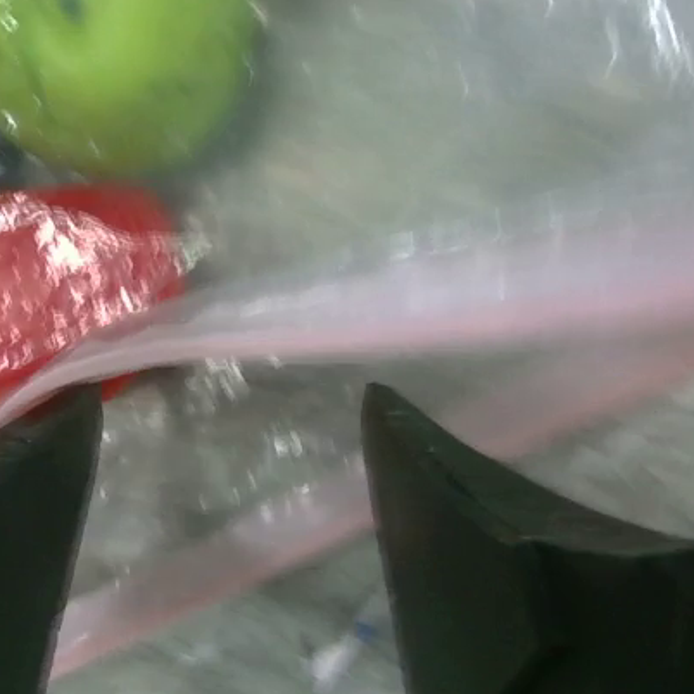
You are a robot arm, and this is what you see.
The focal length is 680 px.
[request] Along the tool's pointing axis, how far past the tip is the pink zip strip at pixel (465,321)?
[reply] Approx. 3.0 cm
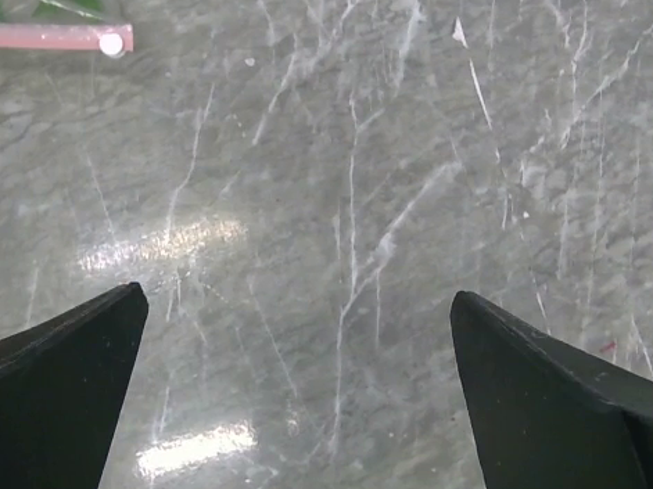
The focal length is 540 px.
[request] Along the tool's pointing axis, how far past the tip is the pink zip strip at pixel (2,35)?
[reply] Approx. 24.8 cm
